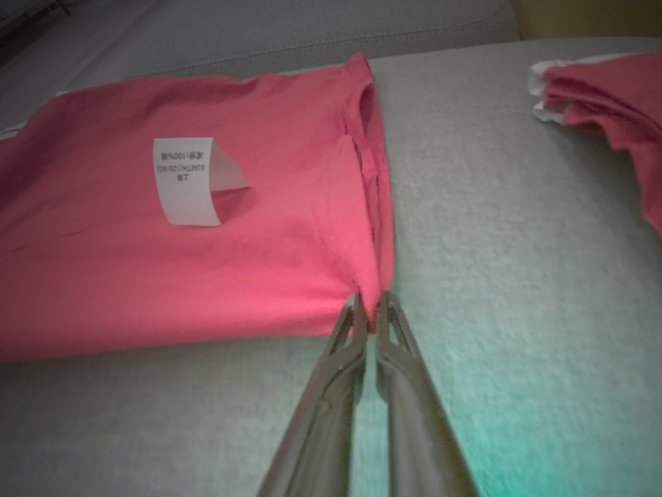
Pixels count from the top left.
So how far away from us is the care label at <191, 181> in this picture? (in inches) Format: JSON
{"answer_in": 5.5}
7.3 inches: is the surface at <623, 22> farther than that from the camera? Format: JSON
{"answer": true}
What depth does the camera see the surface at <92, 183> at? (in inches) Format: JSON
{"answer_in": 8.4}
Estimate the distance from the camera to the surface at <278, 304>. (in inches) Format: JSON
{"answer_in": 4.8}
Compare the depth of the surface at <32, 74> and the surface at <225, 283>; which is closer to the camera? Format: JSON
{"answer": "surface at <225, 283>"}
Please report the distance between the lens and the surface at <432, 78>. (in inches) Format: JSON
{"answer_in": 9.4}
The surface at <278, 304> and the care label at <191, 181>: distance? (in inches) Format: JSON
{"answer_in": 2.4}
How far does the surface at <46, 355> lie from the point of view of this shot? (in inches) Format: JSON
{"answer_in": 5.3}
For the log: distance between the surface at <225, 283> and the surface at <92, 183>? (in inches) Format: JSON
{"answer_in": 5.3}
